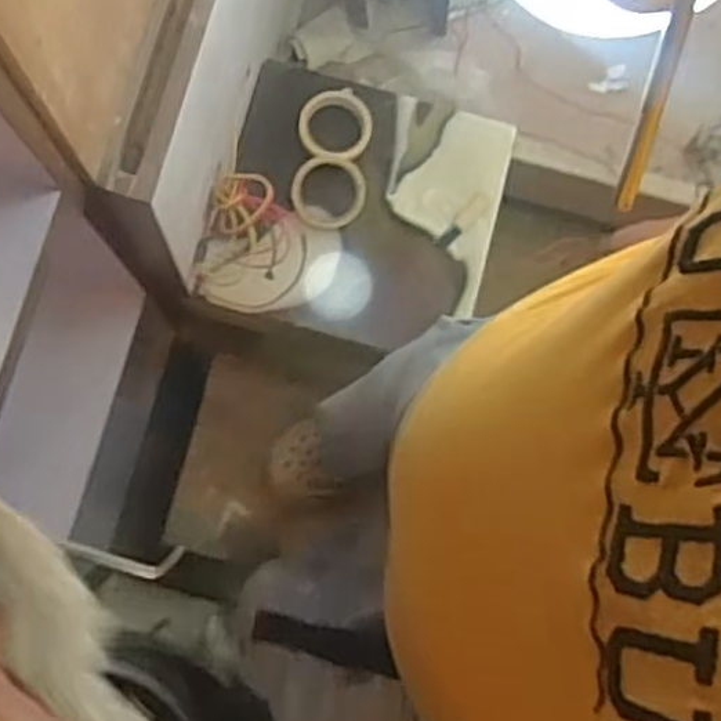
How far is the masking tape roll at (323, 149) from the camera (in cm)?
124.6
